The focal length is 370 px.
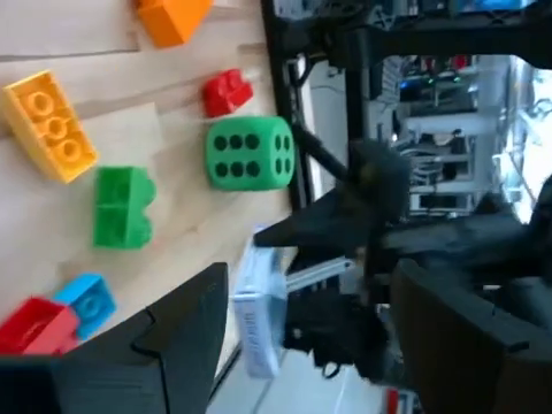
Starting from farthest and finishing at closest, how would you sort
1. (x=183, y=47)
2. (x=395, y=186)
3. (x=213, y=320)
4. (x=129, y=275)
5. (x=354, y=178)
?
(x=183, y=47)
(x=129, y=275)
(x=354, y=178)
(x=395, y=186)
(x=213, y=320)

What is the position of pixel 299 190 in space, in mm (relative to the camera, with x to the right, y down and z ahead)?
(40, -29, 644)

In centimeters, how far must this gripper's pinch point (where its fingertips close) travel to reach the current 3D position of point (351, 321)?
19.8

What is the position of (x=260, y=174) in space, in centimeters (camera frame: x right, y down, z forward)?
(-1.7, -3.4, 39.3)

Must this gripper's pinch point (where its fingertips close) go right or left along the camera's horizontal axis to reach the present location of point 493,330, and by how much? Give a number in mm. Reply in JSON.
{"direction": "right", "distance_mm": 28}

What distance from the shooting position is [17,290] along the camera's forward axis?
23.1 cm

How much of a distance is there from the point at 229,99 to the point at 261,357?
0.930 ft

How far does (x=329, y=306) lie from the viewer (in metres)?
0.296

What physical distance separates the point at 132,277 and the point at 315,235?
0.564ft

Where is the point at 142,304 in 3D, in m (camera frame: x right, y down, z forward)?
(-0.119, 0.086, 0.329)

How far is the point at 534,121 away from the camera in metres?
4.221

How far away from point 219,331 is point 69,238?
0.709 ft

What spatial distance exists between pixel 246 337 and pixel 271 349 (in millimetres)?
18

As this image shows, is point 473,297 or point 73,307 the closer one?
point 473,297

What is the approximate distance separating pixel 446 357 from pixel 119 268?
0.284 metres

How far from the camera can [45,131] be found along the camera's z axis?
225 millimetres

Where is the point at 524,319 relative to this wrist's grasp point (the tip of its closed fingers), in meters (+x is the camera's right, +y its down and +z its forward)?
(0.150, 0.052, 0.128)

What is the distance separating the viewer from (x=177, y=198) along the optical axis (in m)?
0.373

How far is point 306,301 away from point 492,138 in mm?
4834

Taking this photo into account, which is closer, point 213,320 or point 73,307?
point 213,320

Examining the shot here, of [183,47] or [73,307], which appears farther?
[183,47]

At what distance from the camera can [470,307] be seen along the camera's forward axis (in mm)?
74

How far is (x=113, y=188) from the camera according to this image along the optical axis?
0.281 metres

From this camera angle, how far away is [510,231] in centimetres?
26.9

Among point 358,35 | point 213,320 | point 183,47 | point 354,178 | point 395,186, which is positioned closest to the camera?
point 213,320

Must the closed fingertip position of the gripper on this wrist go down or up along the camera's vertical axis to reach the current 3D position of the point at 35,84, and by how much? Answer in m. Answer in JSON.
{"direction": "up", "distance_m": 0.094}

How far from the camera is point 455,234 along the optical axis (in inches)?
10.38
